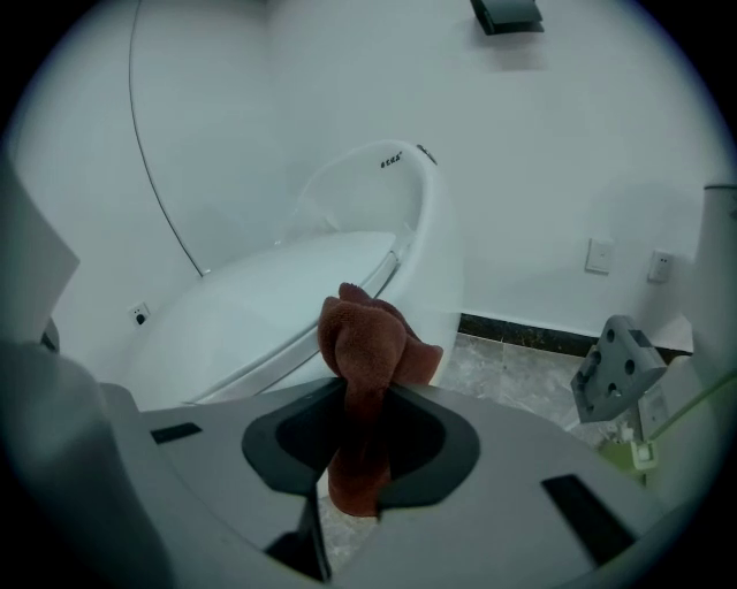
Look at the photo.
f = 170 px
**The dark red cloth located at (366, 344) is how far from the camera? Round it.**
Its depth is about 0.09 m.

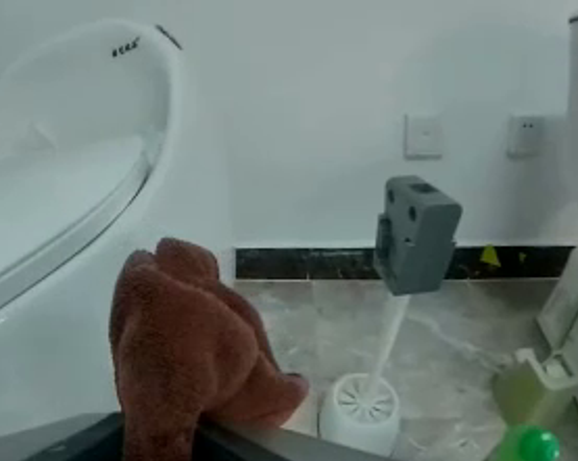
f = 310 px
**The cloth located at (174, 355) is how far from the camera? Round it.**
Its depth is about 0.08 m.

